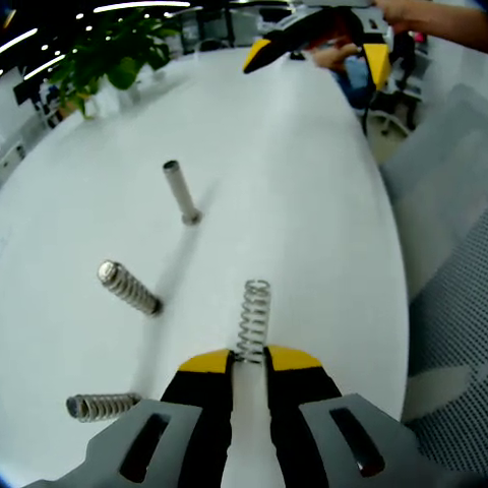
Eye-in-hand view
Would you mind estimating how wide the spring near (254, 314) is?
17 millimeters
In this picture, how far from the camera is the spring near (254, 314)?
133 millimeters
